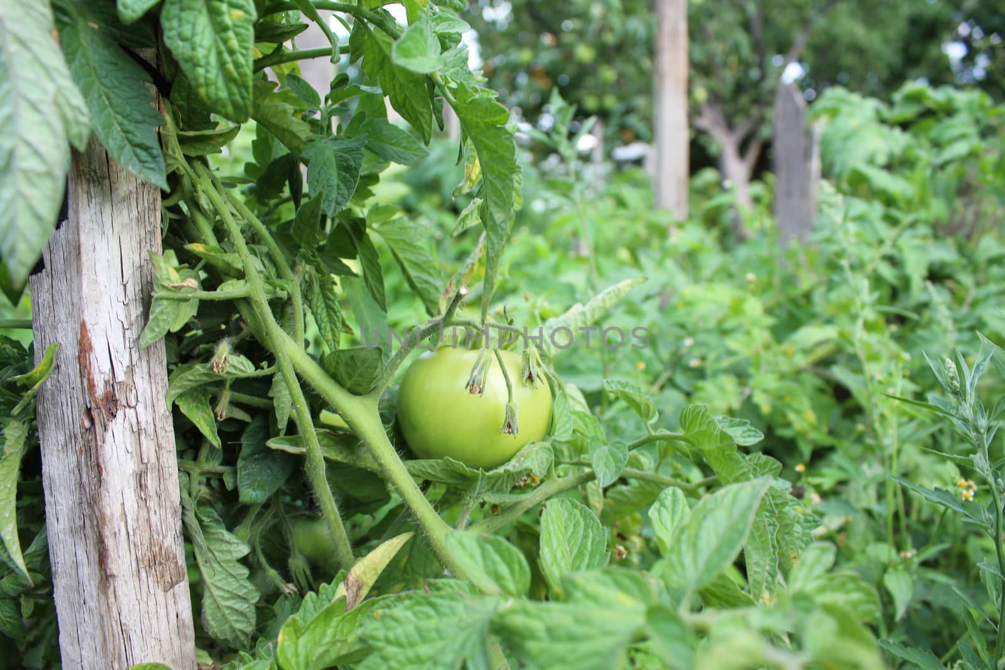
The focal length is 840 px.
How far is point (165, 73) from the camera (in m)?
0.386
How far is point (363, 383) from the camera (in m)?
0.432
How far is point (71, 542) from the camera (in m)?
0.395
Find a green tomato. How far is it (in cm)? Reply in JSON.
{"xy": [467, 411], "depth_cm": 43.3}
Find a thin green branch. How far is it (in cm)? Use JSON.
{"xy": [286, 372], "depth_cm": 40.9}
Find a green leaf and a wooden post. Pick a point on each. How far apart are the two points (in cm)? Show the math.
Green leaf: at (494, 171), depth ≈ 38.4 cm
Wooden post: at (794, 167), depth ≈ 155.1 cm
Gap across the image ≈ 59.1 cm
Depth gap = 155.1 − 38.4 = 116.7 cm
Total distance = √(gap across the image² + depth gap²) = √(59.1² + 116.7²) = 130.8 cm
